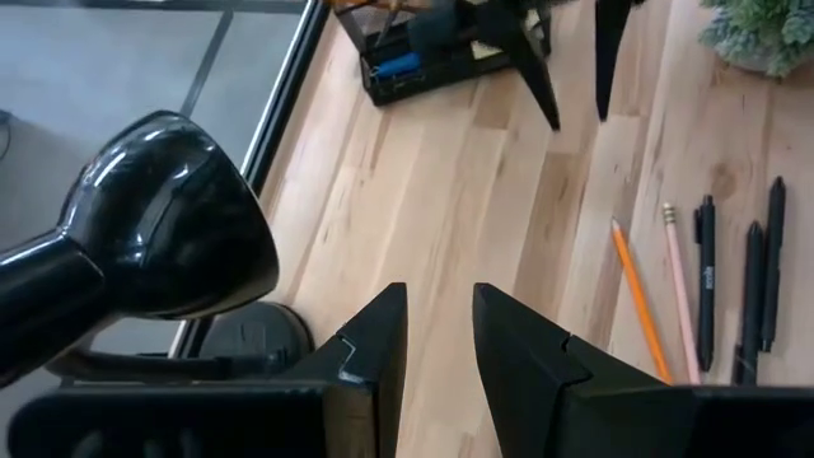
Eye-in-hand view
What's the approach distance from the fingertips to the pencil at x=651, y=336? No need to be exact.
About 7 in, forward only.
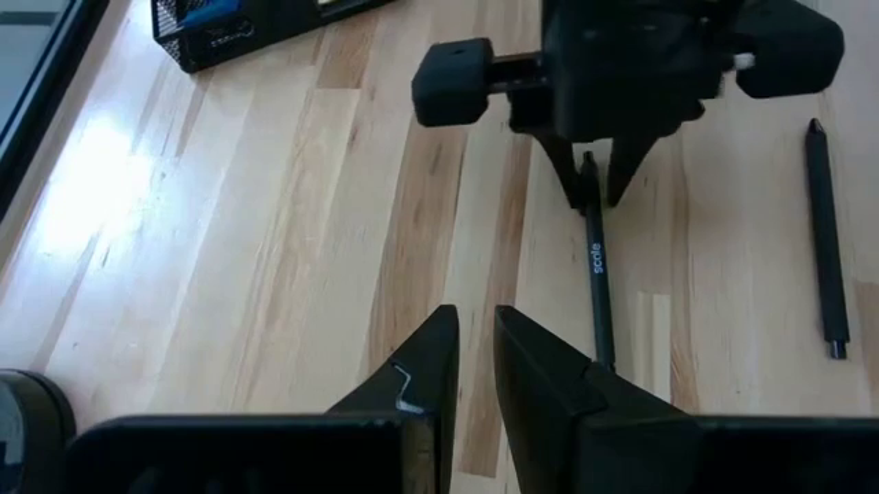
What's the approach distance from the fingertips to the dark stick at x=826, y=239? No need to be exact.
About 5 in, forward only.
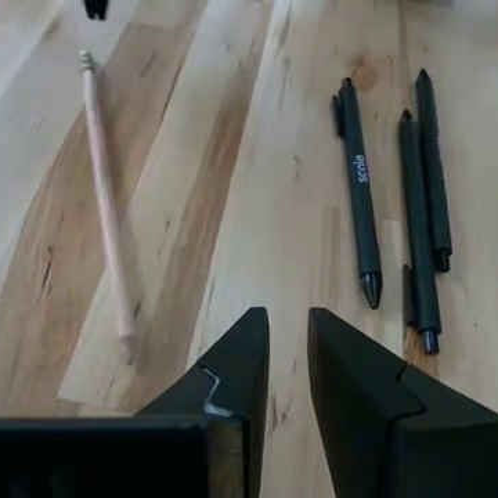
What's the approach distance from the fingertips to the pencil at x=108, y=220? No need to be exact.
About 4 in, forward only.
